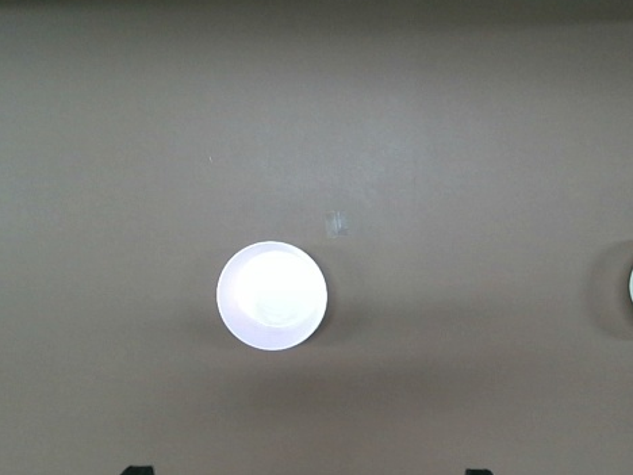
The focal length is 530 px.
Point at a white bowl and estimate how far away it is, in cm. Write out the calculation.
Position in the image: (273, 295)
Edge pixels: (217, 295), (326, 295)
Size in pixels = 326 - 217 = 109 px
Physical size ≈ 12.2 cm
Distance from the camera = focal length · physical size / size in pixels = 530 · 12.2 / 109 = 59.3 cm
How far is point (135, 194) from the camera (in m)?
0.60
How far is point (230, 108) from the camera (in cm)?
58.9
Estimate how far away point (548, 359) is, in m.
0.62
